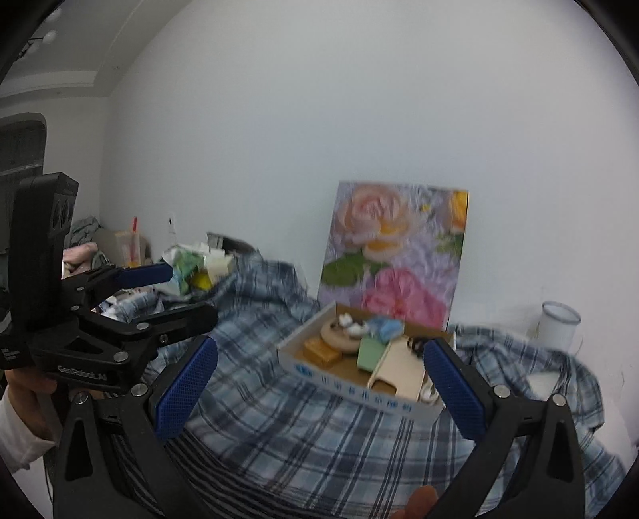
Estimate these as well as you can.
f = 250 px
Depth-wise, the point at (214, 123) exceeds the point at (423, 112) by 308 millimeters.
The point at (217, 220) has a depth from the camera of 828 millimeters.
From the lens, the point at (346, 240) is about 545 millimeters away.
